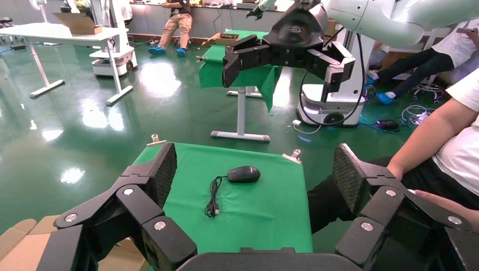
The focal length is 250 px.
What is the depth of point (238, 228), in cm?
65.4
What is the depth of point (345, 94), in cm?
239.6
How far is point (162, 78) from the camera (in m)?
3.703
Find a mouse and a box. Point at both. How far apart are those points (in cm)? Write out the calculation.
Mouse: pixel (245, 174), depth ≈ 78.8 cm
Box: pixel (82, 26), depth ≈ 244.6 cm
Gap across the image ≈ 202.8 cm
Depth gap = 244.6 − 78.8 = 165.8 cm
Distance = √(gap across the image² + depth gap²) = √(202.8² + 165.8²) = 261.9 cm
